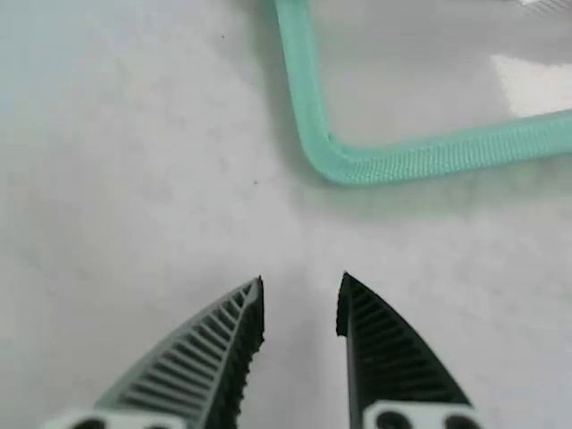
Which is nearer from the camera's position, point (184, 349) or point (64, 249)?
point (184, 349)

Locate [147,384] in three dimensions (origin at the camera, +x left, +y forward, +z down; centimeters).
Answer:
(2.9, 8.5, 3.5)

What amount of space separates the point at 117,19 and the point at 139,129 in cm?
5.6

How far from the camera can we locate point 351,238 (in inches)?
7.11

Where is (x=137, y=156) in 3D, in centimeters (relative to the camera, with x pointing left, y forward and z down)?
(7.3, 19.6, -2.9)

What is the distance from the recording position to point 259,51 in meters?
0.193

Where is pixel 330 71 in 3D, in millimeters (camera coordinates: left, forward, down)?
(-20, 191, -69)

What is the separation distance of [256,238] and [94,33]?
0.130 m

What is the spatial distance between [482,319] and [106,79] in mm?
205

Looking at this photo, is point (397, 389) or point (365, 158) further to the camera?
point (365, 158)

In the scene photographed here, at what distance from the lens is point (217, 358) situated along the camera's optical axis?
98 millimetres

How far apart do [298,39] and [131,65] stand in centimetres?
8.2

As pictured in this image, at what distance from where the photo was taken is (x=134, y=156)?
196mm

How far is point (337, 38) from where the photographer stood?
19.2 centimetres

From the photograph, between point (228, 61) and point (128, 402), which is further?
point (228, 61)

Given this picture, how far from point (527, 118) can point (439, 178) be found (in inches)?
1.72

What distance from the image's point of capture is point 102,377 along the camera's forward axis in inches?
7.33

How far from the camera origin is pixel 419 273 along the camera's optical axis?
0.578ft

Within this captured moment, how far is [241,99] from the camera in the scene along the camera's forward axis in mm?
192

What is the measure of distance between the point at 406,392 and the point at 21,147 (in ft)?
0.681

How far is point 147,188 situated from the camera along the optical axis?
0.194 meters
